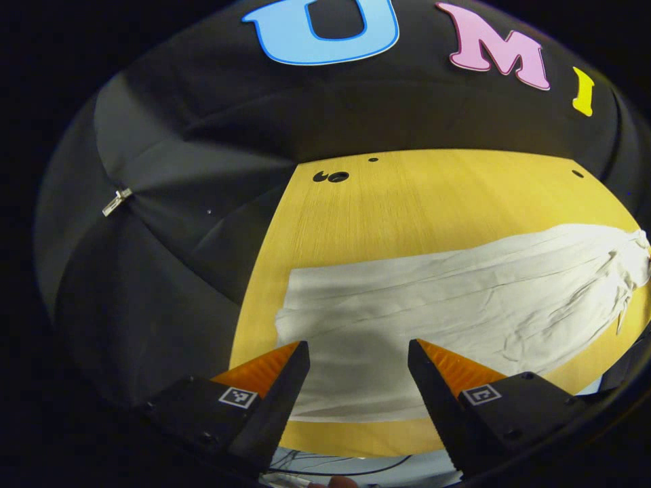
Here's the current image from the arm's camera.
Would you say pixel (523, 297) or pixel (222, 251) is farther from the camera?
pixel (222, 251)
I'm trying to figure out how much farther back pixel (273, 155) is than the crumpled white cloth trousers at pixel (466, 305). Any idea?
13.9 inches
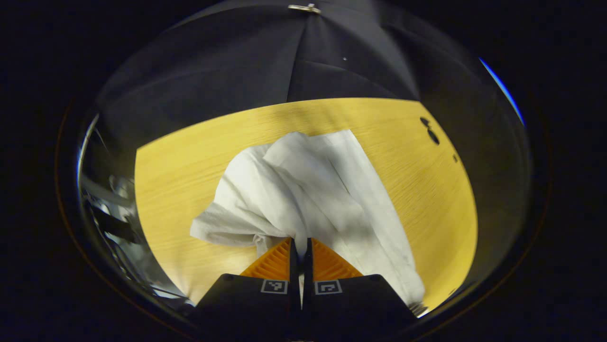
Would you say the black cloth wall at pixel (227, 71) or pixel (226, 181) is farther from the camera?
the black cloth wall at pixel (227, 71)
I'm trying to figure out how much farther back pixel (338, 73) is than pixel (241, 243). Any idea?
10.9 inches
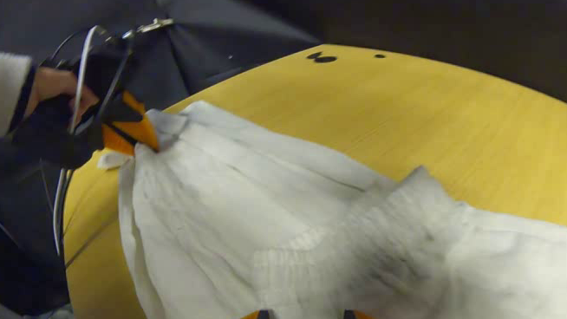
Would you say pixel (239, 216) or pixel (114, 222) is farther from the camera?
pixel (114, 222)
I'm trying to figure out how much farther back pixel (433, 120) is than pixel (334, 211). Any idea?
4.6 inches
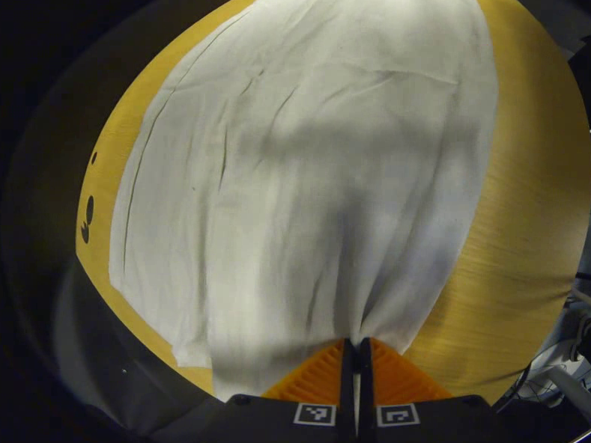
Would you say pixel (240, 120) or pixel (389, 320) is farther from the camera?
pixel (240, 120)
